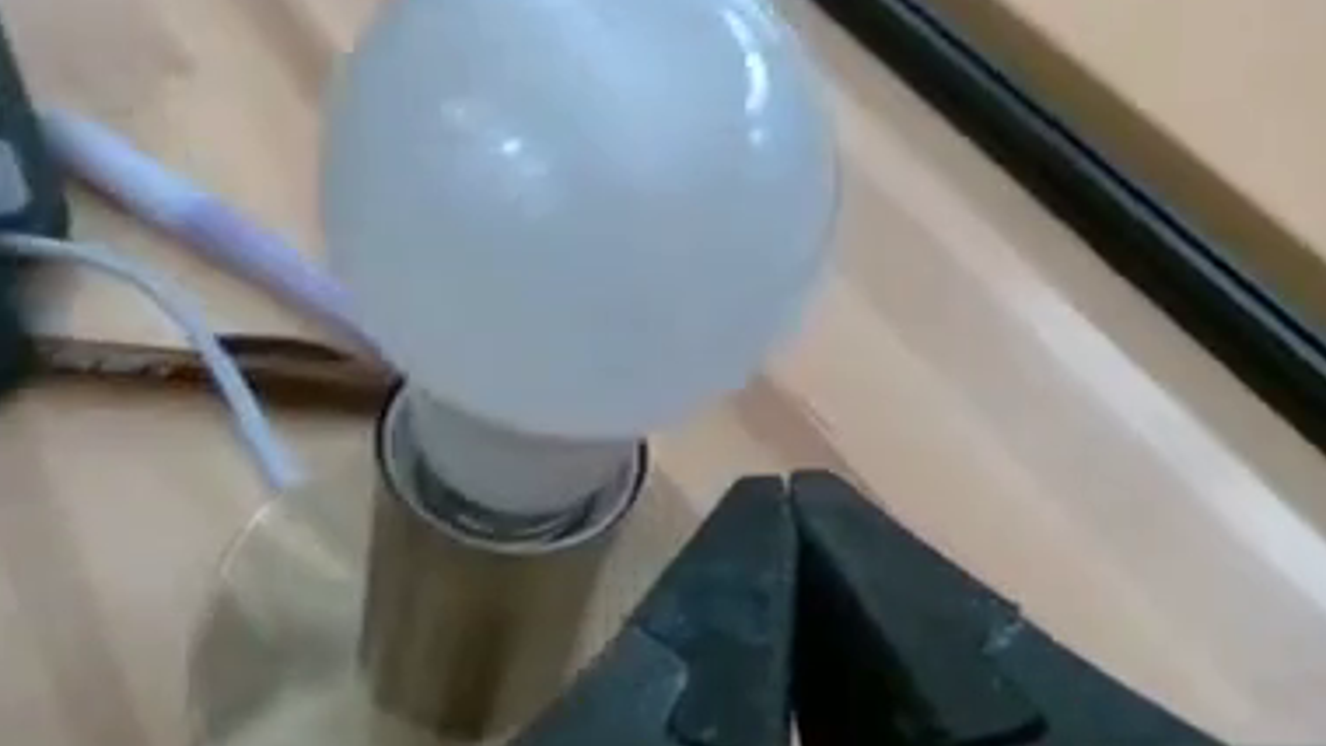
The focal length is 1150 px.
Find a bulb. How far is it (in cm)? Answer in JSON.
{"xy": [575, 120], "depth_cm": 10.7}
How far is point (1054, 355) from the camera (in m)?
0.33
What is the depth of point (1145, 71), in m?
0.46
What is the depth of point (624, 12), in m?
0.11
